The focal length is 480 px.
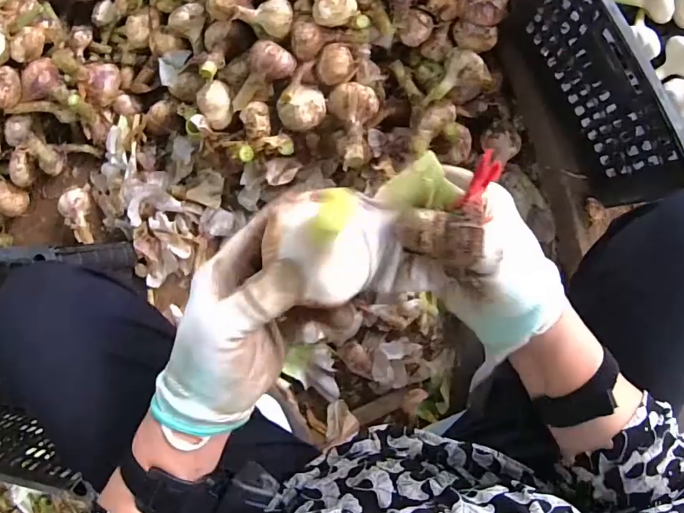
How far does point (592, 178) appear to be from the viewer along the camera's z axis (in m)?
0.55

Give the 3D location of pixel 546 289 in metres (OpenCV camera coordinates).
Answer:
(0.120, 0.020, 0.265)

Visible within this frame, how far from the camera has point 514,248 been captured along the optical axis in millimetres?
256

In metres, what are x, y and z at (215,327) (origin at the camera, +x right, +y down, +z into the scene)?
(-0.067, 0.038, 0.247)

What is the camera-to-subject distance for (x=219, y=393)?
0.26 m

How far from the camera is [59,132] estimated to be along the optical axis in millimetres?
665

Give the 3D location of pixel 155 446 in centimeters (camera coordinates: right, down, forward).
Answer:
(-11.2, 11.6, 26.2)

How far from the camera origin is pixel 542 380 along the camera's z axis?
0.29m

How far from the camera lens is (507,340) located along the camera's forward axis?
11.00 inches

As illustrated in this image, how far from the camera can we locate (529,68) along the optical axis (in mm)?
553

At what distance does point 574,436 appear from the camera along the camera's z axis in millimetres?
285

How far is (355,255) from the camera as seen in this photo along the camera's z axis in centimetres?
26.2
